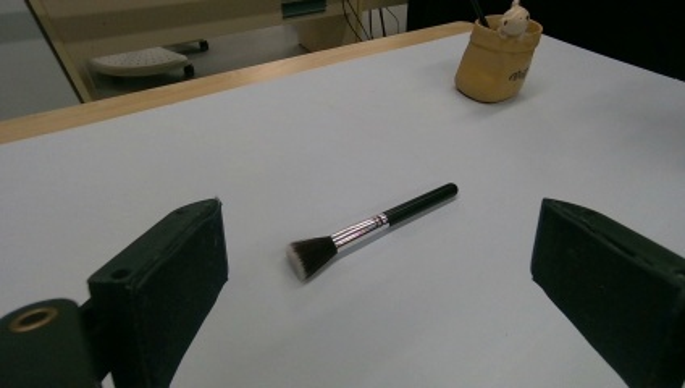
measured depth of the point at (655, 52) (cm): 75
the point at (341, 283) camera distance (cm): 23
real distance the point at (527, 143) to the point at (551, 303) (cm): 19
